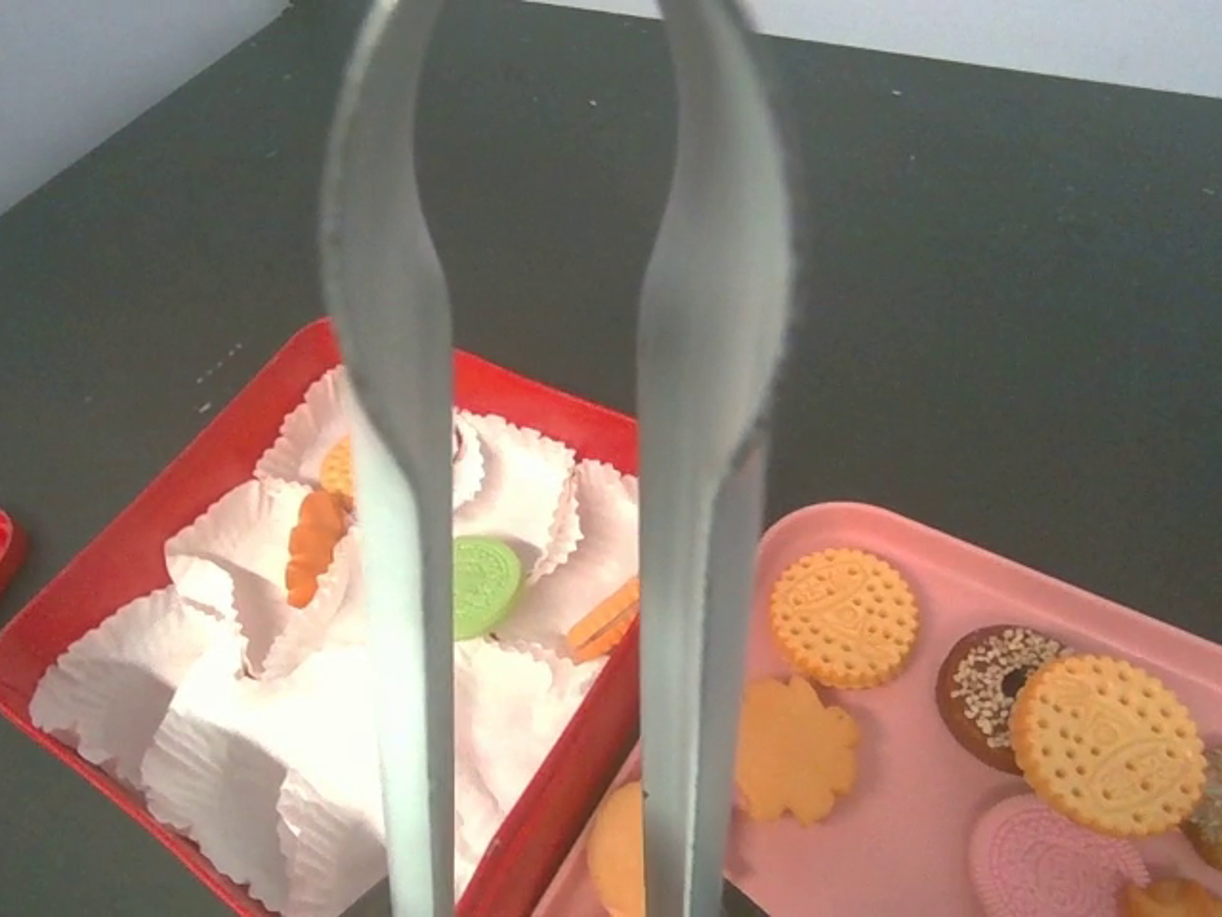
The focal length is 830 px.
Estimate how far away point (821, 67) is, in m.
0.494
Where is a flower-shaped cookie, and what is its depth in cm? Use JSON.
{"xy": [799, 734], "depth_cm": 24.7}
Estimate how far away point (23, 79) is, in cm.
57.3
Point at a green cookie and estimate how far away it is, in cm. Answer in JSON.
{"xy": [489, 574], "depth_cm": 28.3}
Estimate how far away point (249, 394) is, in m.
0.316
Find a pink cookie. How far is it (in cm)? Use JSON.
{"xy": [1051, 870], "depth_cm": 22.0}
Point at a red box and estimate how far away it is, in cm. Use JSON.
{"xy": [111, 574], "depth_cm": 29.2}
